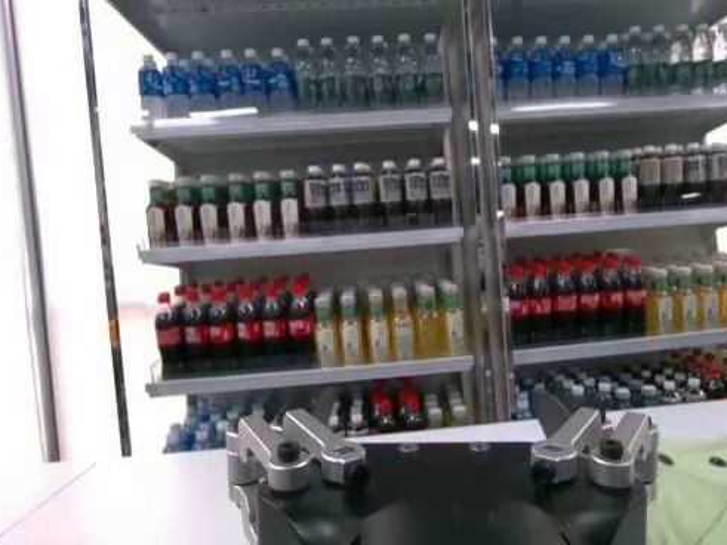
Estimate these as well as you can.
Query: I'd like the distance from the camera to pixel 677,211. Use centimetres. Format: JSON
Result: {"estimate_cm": 132.8}
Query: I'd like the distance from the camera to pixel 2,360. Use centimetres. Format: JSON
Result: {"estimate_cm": 198.6}
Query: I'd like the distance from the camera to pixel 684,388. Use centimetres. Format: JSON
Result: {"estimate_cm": 134.7}
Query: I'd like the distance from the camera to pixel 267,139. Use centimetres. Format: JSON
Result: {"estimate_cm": 148.8}
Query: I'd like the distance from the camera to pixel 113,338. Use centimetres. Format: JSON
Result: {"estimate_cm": 125.3}
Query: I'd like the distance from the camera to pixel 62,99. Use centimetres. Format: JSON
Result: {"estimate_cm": 197.0}
